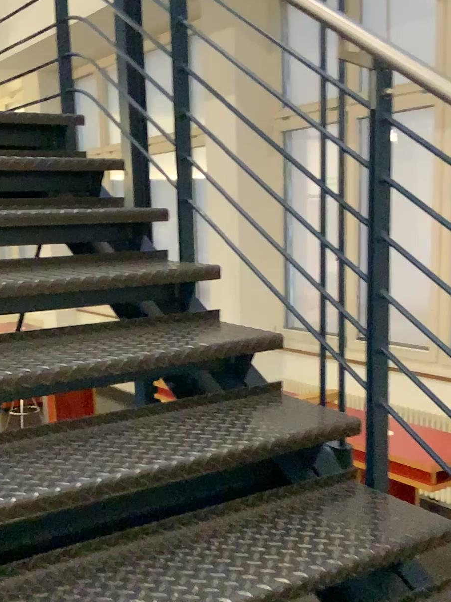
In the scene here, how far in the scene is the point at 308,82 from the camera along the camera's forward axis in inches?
83.5

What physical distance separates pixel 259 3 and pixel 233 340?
922mm

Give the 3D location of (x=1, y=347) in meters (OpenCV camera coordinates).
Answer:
(-0.53, 0.11, 1.86)

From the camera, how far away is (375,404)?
1.90m

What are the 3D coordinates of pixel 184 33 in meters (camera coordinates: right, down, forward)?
(-0.13, -0.83, 2.55)

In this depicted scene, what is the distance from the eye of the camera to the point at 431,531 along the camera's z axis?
1.73 meters

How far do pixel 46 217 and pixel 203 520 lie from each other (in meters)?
1.09

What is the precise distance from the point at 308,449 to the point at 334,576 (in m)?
0.46

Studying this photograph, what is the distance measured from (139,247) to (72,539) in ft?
3.62

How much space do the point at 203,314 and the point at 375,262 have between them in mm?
629

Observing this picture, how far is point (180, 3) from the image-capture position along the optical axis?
8.36ft

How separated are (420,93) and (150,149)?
3.52 ft

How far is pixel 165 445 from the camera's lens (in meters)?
1.70

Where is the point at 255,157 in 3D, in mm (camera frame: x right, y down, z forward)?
(84, -405, 2289)

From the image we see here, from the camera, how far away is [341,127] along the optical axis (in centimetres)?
205

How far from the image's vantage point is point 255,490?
1957 mm

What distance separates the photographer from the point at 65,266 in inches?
86.2

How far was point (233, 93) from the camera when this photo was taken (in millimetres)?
2355
